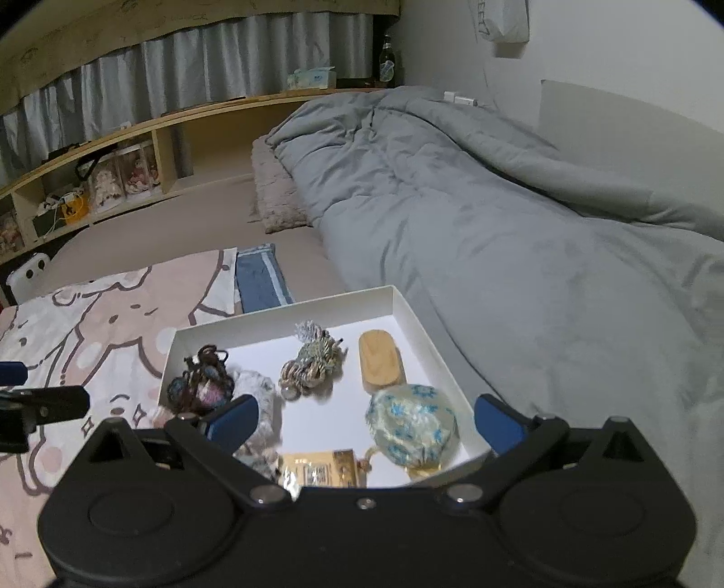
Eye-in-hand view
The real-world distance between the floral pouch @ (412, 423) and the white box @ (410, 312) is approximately 15.4 cm.
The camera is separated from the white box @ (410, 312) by 42.1 cm.
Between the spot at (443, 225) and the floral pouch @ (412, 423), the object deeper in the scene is the spot at (443, 225).
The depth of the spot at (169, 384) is 32.4 cm.
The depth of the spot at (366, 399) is 37.5 cm.
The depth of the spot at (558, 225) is 41.3 cm.
